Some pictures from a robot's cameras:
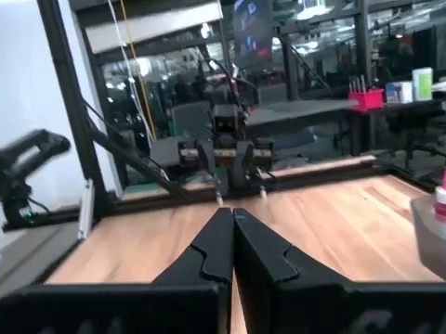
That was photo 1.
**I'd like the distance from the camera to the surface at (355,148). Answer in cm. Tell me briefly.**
Maybe 344.6 centimeters.

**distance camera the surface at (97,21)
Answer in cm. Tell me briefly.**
I'd say 322.8 centimeters.

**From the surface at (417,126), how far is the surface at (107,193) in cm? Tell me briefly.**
The distance is about 354.7 centimeters.

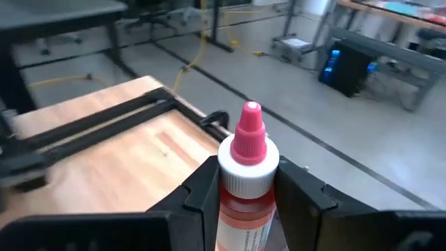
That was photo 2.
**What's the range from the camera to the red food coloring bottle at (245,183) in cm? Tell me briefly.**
The red food coloring bottle at (245,183) sits about 9.0 centimeters away.

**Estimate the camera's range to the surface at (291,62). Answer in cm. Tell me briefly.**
Around 296.3 centimeters.

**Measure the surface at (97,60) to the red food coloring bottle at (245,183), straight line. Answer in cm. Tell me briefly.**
Approximately 273.7 centimeters.

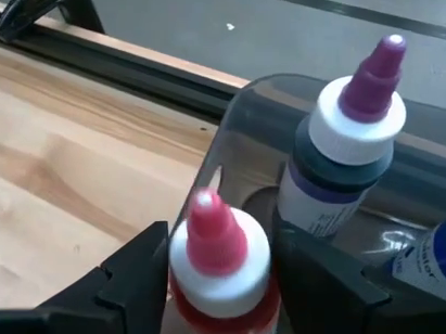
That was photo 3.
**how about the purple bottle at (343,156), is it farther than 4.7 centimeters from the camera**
yep

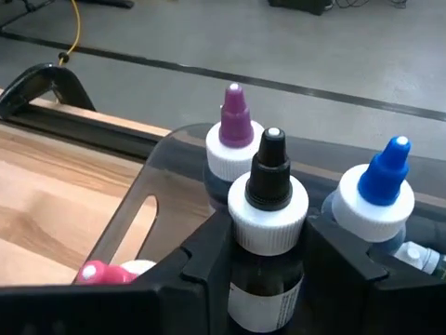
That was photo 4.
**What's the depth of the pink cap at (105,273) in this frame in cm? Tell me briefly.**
The depth is 7.8 centimeters.

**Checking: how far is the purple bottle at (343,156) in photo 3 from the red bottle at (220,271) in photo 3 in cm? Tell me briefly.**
Roughly 5.8 centimeters in a straight line.

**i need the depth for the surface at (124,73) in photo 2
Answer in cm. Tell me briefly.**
The depth is 221.6 centimeters.

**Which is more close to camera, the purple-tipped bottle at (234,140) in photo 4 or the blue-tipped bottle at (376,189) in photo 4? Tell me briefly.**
The blue-tipped bottle is closer.

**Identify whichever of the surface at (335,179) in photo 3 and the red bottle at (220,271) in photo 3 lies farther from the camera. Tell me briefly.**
The more distant is the surface at (335,179) in photo 3.

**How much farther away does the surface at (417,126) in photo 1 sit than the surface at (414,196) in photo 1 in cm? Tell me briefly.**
About 272.6 centimeters.

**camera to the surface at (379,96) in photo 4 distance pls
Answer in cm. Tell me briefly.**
Maybe 158.5 centimeters.

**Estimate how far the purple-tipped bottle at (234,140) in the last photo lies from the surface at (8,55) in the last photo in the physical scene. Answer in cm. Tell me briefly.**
Straight line: 255.6 centimeters.

